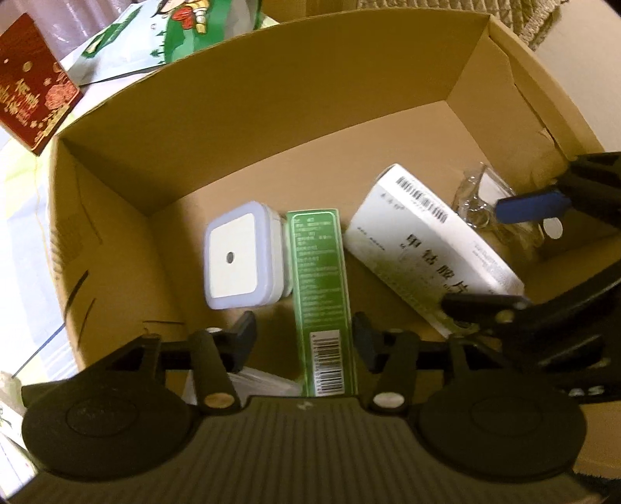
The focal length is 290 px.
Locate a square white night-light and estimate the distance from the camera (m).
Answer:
(241, 256), 0.170 m

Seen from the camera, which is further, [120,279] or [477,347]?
[120,279]

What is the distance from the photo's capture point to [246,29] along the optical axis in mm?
269

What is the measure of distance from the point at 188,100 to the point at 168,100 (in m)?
0.012

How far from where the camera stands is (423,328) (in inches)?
8.00

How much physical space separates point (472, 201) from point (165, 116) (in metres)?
0.217

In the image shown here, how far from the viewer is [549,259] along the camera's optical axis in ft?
0.665

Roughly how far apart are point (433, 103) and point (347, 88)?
128 mm

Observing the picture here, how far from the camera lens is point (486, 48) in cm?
17.0

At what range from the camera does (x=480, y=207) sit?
0.185 m

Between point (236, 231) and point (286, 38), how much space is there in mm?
119

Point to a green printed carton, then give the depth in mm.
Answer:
(320,287), 156 mm

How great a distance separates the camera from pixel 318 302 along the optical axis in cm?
15.4

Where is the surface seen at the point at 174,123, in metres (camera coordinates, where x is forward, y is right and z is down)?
(0.149, -0.078, -0.075)

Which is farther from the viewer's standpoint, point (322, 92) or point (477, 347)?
point (322, 92)

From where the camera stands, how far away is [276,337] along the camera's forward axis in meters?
0.201

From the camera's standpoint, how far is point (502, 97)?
0.611 ft

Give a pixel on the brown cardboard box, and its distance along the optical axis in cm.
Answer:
(272,136), 21.0 cm

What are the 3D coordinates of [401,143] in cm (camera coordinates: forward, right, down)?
(24.2, 8.8, -9.6)

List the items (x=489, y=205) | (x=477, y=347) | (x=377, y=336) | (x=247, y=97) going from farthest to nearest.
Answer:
(x=489, y=205) > (x=247, y=97) > (x=377, y=336) > (x=477, y=347)
